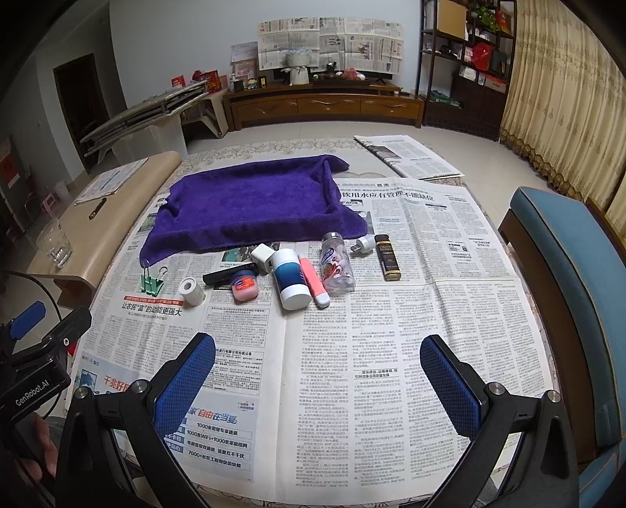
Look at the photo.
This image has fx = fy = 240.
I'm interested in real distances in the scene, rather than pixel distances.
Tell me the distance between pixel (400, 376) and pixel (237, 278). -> 9.2 inches.
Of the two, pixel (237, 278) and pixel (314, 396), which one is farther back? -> Pixel (237, 278).
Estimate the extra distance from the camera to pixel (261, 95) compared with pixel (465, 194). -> 50.1 inches.
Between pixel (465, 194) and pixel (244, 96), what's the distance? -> 84.2 inches.
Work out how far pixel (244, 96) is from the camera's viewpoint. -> 67.9 inches.
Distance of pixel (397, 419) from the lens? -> 8.1 inches.
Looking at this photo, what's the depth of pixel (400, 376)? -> 9.3 inches.
